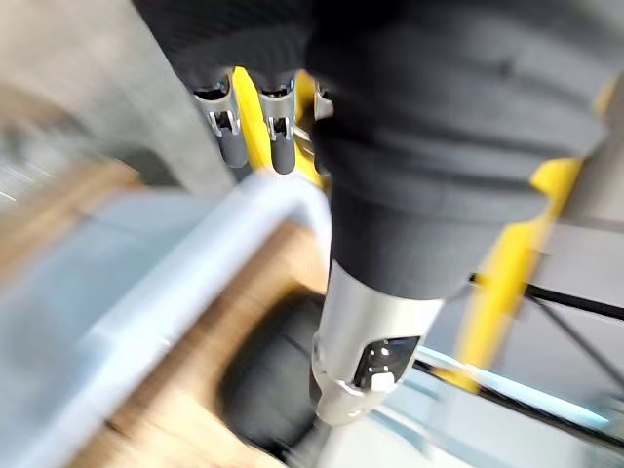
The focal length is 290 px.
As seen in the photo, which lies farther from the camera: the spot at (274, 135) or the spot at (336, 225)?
The spot at (274, 135).

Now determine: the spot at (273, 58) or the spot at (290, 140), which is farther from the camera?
The spot at (290, 140).

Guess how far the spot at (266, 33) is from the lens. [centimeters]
Around 6.1 centimeters.

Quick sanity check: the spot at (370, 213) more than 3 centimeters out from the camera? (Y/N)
Y.

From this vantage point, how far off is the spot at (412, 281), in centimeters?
Around 6.8 centimeters.

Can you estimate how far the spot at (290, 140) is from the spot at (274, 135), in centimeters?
Around 0.9 centimeters.

